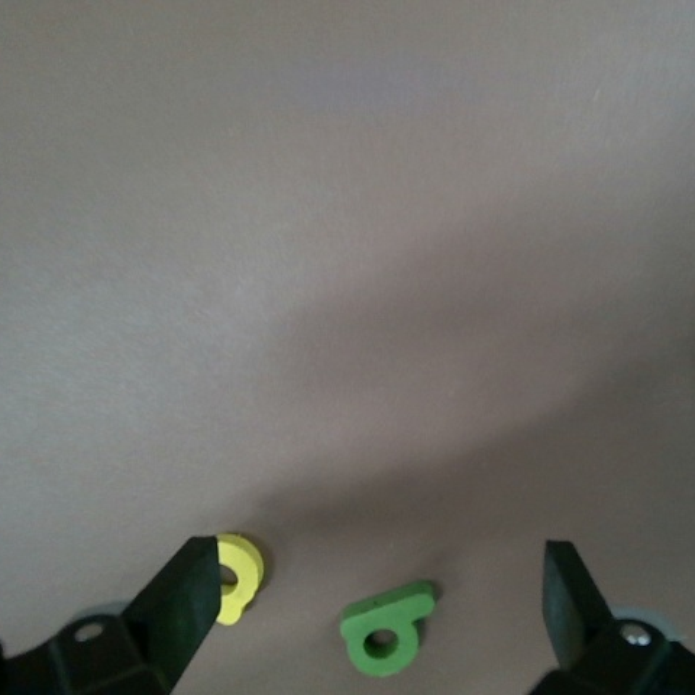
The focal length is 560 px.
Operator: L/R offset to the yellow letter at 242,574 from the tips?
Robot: Left: 4.8 cm
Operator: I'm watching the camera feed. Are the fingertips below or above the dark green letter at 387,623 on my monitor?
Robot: Above
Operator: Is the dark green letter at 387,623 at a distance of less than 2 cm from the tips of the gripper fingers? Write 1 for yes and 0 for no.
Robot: 0
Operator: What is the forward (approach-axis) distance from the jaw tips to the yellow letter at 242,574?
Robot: Around 1.8 cm
